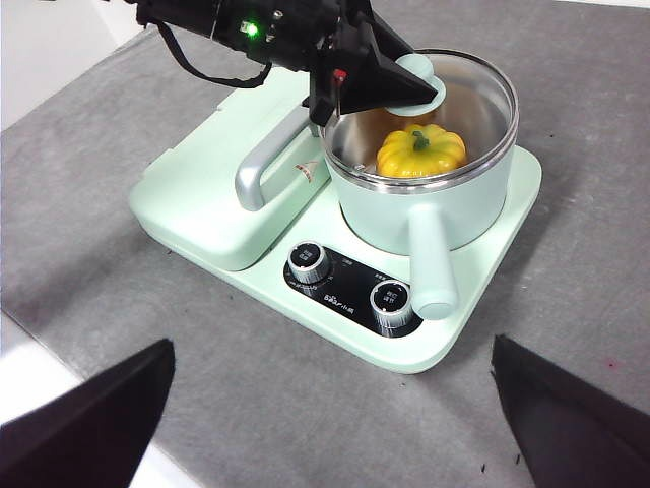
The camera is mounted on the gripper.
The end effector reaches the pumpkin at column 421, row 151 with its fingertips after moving 77 mm right, 2 mm up and 295 mm forward.
